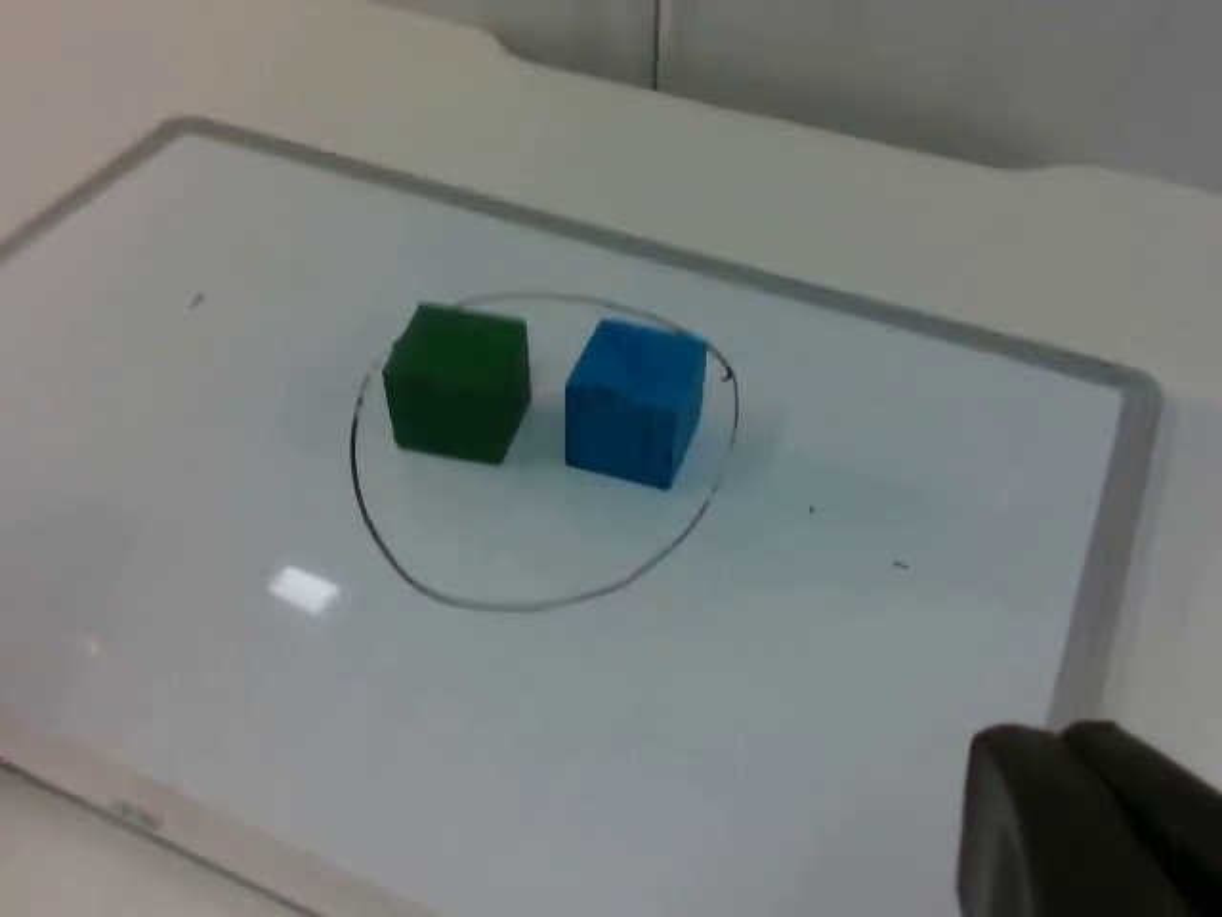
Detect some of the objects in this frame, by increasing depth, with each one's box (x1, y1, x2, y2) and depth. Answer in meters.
whiteboard: [0, 122, 1157, 917], 0.455 m
blue cube: [565, 319, 706, 489], 0.482 m
green cube: [382, 304, 531, 464], 0.488 m

